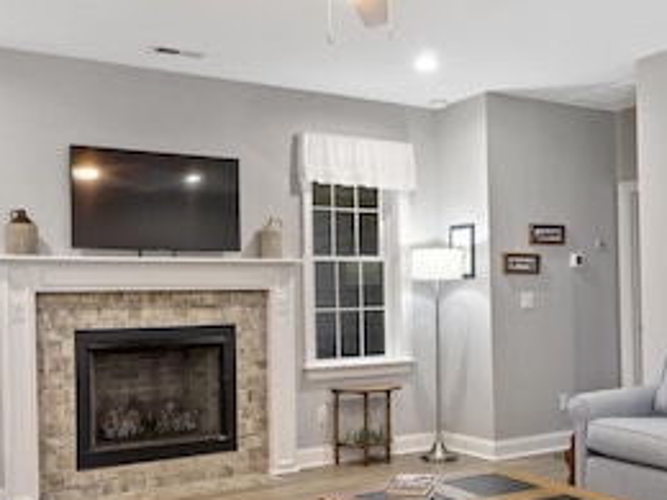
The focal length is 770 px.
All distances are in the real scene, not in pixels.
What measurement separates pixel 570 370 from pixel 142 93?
3.78 metres

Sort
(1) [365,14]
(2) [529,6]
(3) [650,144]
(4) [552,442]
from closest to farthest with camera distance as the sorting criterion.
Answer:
(1) [365,14] → (2) [529,6] → (3) [650,144] → (4) [552,442]

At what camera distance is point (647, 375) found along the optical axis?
4927 millimetres

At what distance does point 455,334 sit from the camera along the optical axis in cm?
592

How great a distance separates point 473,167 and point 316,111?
4.10 feet

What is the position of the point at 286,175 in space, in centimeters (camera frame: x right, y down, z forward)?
(-33, -51, 551)

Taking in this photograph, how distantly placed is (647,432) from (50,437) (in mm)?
3402

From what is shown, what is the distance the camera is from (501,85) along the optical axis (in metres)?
5.56

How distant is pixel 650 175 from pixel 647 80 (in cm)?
60

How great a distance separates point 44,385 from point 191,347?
98 cm

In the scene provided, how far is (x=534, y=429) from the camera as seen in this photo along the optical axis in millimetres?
5766

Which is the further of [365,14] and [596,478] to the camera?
[596,478]

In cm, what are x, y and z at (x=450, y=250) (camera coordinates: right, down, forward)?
(86, 1, 564)

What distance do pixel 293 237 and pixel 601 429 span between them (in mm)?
2483

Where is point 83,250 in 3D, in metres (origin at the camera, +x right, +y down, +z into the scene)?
(-1.54, 0.01, 4.79)

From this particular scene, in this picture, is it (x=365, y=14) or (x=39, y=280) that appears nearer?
(x=365, y=14)

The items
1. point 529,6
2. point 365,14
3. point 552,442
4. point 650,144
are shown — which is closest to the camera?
point 365,14

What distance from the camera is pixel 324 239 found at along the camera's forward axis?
18.9 feet

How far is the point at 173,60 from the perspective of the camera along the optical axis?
16.1 feet

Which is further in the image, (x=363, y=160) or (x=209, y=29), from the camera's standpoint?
(x=363, y=160)

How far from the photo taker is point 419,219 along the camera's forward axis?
614 centimetres

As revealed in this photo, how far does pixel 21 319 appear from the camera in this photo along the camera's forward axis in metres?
4.51

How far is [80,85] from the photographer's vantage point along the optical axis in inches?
191
